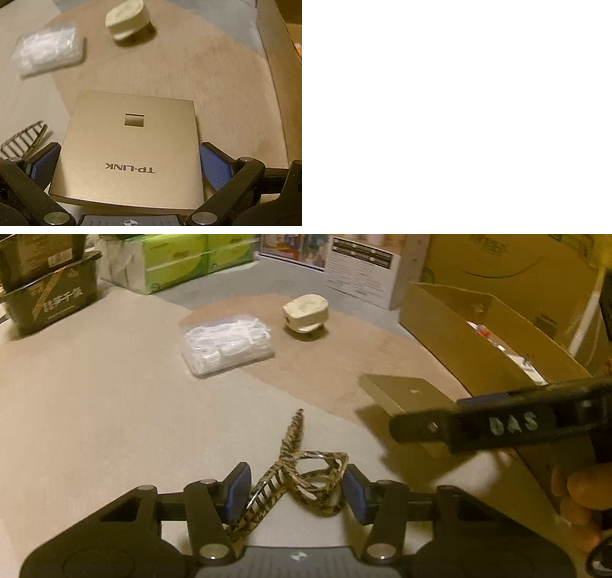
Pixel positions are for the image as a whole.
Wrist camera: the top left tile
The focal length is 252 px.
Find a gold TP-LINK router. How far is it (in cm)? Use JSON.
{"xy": [130, 142], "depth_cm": 13.3}
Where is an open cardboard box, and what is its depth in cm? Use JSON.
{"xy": [275, 55], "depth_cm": 18.7}
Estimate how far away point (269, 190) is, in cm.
8.0
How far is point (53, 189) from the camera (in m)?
0.112
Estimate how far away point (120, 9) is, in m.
0.279
